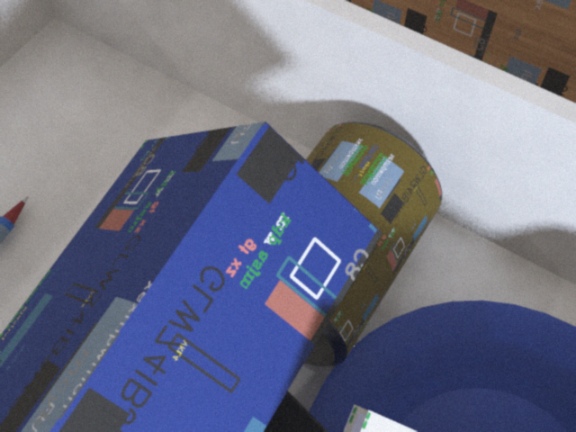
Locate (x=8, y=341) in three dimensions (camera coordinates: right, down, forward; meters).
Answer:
(-0.112, 0.050, 0.312)

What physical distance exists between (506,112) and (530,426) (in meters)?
0.16

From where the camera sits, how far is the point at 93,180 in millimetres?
467

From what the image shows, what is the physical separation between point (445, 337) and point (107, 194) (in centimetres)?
18.5

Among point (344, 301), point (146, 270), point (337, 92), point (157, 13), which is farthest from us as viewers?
point (157, 13)

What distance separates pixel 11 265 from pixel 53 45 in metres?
0.17

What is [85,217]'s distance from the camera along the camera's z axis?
453 mm

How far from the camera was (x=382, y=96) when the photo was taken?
1.331ft

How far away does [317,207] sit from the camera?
0.28 meters

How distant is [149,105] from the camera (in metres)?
0.50

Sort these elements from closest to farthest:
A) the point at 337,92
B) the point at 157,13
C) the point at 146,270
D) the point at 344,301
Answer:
the point at 146,270 → the point at 344,301 → the point at 337,92 → the point at 157,13

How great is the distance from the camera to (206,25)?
1.459 ft

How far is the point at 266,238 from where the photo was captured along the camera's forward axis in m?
0.27

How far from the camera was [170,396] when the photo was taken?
25.1 cm

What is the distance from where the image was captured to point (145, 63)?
1.687 ft

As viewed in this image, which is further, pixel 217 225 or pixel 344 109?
pixel 344 109

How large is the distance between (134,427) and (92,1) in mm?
329

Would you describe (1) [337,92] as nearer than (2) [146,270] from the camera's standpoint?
No

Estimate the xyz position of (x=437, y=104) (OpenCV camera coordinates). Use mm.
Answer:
(74, -55, 387)

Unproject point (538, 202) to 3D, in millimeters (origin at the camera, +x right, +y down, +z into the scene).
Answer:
(129, -7, 400)

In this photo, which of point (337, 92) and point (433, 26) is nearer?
point (337, 92)

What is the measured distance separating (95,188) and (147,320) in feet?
0.77

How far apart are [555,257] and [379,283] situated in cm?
11.6
